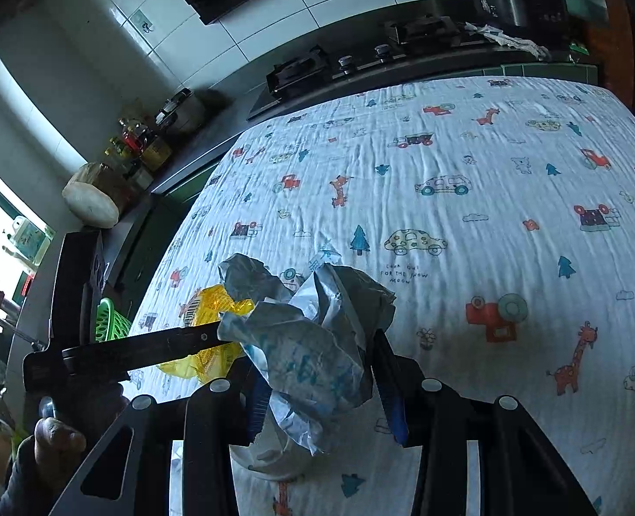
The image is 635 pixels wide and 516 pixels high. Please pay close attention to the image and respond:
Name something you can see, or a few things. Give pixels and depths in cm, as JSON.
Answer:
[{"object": "green basket", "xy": [109, 320], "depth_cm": 39.5}, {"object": "stove", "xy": [324, 67], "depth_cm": 66.5}, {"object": "crumpled white-and-blue paper wad", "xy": [310, 342], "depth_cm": 8.4}]

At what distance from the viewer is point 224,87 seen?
3.197ft

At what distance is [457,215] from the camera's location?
0.664ft

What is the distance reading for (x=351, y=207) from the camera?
0.265 meters

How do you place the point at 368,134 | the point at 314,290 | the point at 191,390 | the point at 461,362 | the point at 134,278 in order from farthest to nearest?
the point at 134,278, the point at 368,134, the point at 191,390, the point at 461,362, the point at 314,290

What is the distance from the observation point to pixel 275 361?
7.9cm

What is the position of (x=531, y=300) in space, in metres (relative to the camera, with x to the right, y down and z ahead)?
(0.146, 0.027, 0.138)

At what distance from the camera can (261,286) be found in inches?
4.78

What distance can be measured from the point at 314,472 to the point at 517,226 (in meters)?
0.240

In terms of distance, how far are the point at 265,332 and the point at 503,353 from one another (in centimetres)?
14.8

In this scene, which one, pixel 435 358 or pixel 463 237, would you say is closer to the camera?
pixel 435 358

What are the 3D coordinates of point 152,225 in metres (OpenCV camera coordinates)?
(-0.575, -0.116, 0.806)

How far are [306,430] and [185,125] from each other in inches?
46.52

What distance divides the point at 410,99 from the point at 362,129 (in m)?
0.101

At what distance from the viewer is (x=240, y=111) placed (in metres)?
0.827

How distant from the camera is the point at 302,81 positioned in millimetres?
700

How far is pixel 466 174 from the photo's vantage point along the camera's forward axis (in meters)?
0.219

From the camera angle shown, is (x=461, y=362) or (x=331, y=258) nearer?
(x=461, y=362)
